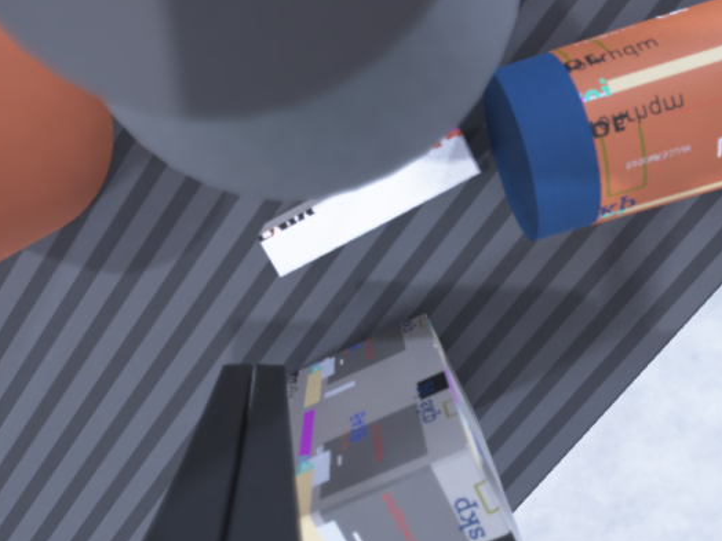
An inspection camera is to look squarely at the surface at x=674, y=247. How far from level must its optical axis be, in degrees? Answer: 90
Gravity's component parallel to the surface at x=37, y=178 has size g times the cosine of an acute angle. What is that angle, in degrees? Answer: 0
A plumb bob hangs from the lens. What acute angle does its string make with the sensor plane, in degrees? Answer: 75
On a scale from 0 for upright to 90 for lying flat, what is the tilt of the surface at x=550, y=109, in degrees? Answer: 60
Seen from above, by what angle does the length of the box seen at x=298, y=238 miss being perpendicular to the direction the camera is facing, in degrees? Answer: 28
